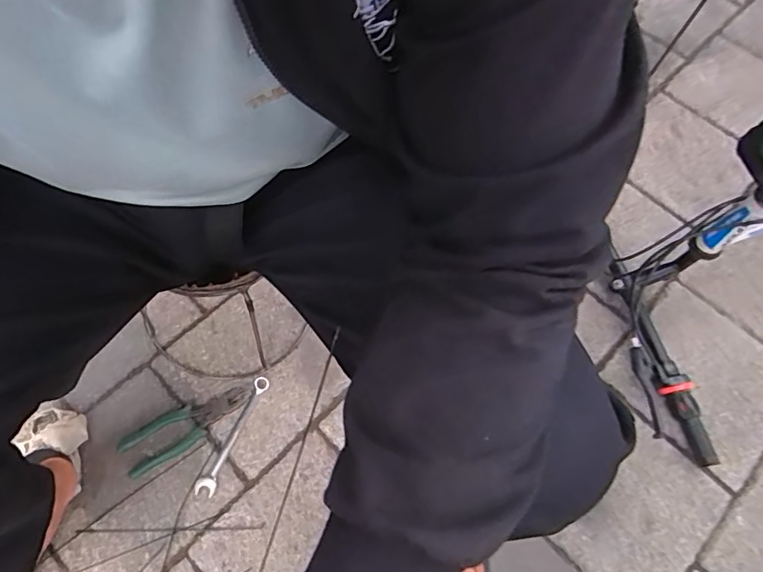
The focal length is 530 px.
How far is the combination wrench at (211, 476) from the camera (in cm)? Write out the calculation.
Edge pixels: (261, 375), (200, 493)
Real size parallel to the image plane ≈ 20.0 cm
Size in pixels = √((261 − 200)² + (493 − 375)²) = 133 px
Distance from the camera = focal length × real size ÷ size in pixels = 530 × 20.0 ÷ 133 = 79.7 cm
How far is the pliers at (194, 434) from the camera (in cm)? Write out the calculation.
Edge pixels: (120, 452), (245, 386)
Real size parallel to the image plane ≈ 21.3 cm
Size in pixels = √((245 − 120)² + (452 − 386)²) = 141 px
Distance from the camera = focal length × real size ÷ size in pixels = 530 × 21.3 ÷ 141 = 80.1 cm
